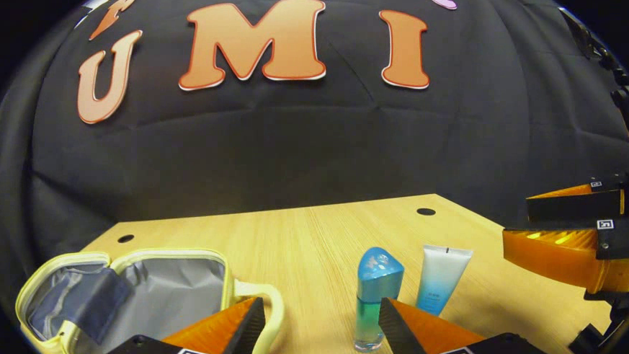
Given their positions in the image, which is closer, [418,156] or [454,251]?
[454,251]

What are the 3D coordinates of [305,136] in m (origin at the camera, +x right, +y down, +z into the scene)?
(-0.024, -0.127, 0.629)

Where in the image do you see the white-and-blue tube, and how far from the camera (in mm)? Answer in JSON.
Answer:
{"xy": [441, 289], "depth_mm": 200}

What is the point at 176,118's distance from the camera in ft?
1.765

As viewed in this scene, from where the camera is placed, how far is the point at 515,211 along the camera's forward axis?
86.5cm

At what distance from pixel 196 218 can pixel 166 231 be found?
11.3 centimetres

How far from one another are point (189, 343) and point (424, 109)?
0.777 metres

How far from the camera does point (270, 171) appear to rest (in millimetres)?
648

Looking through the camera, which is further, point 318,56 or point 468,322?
point 318,56

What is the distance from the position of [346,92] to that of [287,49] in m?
0.215

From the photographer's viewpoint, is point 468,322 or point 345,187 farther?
point 345,187

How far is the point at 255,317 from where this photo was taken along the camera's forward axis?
0.361 ft

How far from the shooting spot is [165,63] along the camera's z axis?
1.542ft

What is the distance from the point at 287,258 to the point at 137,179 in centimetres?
54.8

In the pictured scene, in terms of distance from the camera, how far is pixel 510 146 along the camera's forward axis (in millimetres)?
740

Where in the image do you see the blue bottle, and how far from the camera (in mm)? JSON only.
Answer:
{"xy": [375, 296], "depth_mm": 159}

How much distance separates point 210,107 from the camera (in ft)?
1.807

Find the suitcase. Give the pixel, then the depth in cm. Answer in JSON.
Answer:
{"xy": [148, 293], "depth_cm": 28.5}

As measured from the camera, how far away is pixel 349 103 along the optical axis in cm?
61.7

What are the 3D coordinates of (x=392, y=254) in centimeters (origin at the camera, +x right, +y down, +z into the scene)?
(15.8, 17.4, 42.2)
